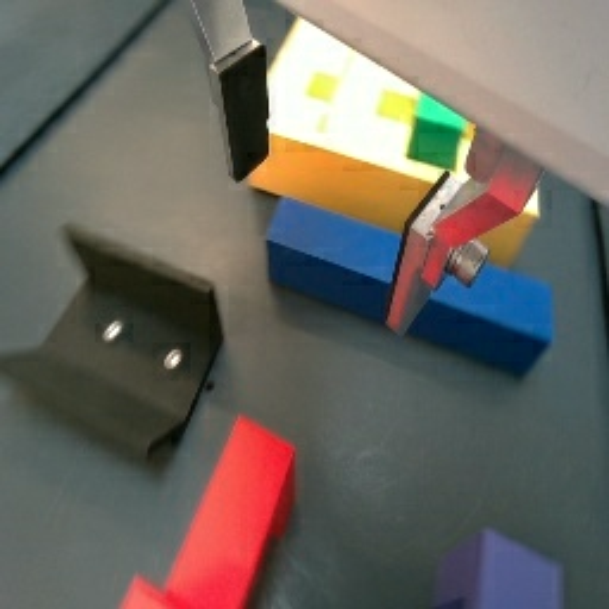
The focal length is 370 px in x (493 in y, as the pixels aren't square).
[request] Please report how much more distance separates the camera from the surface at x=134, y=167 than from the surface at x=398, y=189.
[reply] Something like 7.0 centimeters.
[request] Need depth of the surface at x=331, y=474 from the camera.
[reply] It's about 23.5 centimeters away.
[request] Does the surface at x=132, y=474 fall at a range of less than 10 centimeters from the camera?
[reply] no
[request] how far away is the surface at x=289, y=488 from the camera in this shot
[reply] 19.0 centimeters or so.
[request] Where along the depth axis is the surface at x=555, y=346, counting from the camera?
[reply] Around 27.8 centimeters.
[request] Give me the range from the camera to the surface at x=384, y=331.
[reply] It's roughly 28.2 centimeters from the lens.
